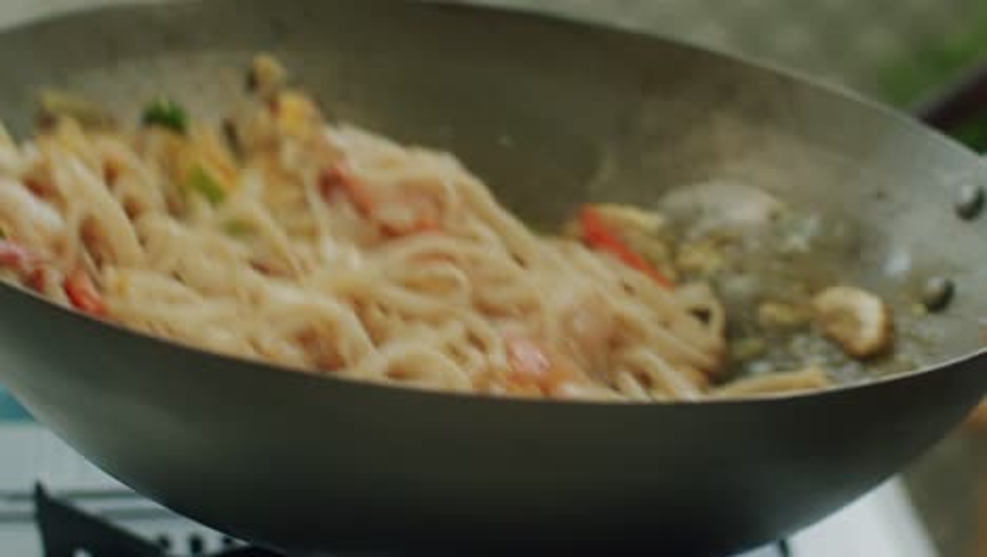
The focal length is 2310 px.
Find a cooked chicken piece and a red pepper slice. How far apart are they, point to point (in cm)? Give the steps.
Cooked chicken piece: at (855, 321), depth ≈ 77.0 cm
Red pepper slice: at (616, 245), depth ≈ 82.5 cm
Offset in the image plane ≈ 8.1 cm
Depth offset = 82.5 − 77.0 = 5.5 cm
Total distance = √(offset in the image plane² + depth offset²) = √(8.1² + 5.5²) = 9.8 cm
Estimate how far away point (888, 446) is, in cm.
62.3
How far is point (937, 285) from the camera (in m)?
0.761
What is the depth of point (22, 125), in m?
0.774
